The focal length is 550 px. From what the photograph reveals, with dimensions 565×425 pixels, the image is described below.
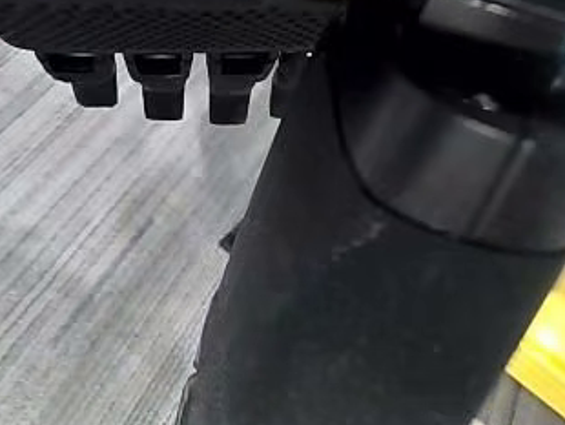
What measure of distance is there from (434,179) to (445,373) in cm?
2.6

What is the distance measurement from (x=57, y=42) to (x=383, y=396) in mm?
69

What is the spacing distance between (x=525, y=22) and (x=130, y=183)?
664mm

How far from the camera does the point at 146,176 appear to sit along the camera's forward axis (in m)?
0.698

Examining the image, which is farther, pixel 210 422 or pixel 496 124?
pixel 210 422

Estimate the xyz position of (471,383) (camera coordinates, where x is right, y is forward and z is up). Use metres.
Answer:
(0.022, 0.073, -0.021)

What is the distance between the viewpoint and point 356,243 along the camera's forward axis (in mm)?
62

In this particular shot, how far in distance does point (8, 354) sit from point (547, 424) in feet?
2.327

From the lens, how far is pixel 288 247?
6.6cm

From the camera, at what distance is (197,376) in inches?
3.49

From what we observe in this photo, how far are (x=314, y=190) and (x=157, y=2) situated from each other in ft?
0.091

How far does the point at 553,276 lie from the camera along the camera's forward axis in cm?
6.7

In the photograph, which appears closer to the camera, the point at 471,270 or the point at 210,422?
the point at 471,270

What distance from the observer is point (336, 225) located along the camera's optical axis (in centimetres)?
6.3

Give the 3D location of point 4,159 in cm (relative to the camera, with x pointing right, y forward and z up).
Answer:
(-33.4, 61.9, 6.0)

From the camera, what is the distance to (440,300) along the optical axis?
0.213 ft

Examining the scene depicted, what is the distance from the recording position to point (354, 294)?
66 mm

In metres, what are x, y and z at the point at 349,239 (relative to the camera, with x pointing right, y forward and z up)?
(0.007, 0.063, -0.003)

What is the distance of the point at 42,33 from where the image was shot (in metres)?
0.077

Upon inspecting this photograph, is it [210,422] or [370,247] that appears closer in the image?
[370,247]

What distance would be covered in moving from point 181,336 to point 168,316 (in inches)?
1.06
